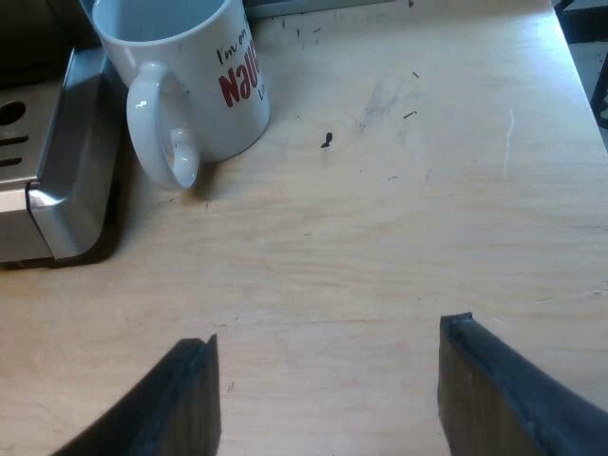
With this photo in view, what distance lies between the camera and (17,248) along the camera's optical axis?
328 millimetres

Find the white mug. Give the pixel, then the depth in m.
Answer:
(190, 71), 0.310 m

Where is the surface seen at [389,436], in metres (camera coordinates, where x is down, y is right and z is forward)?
(0.089, 0.034, 0.264)

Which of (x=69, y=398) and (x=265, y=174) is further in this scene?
(x=265, y=174)

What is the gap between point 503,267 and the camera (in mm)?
302

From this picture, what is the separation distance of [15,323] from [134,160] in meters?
0.123

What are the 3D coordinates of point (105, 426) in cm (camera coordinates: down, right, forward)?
(2.7, -2.9, 8.3)

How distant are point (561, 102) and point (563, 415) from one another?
320 millimetres

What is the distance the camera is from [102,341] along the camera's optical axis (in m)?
0.313

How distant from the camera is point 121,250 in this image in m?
0.345

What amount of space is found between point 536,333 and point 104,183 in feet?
0.814

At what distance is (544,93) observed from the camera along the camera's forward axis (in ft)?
1.194

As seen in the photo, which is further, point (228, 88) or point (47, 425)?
point (228, 88)

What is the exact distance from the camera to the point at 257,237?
1.100 ft

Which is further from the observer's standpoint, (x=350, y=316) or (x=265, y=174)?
(x=265, y=174)

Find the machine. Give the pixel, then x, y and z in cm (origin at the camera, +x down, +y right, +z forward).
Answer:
(57,190), at (-2.5, -13.4, 30.7)

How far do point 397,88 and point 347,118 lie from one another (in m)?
0.040

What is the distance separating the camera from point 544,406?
0.083 metres

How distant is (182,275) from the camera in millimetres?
329
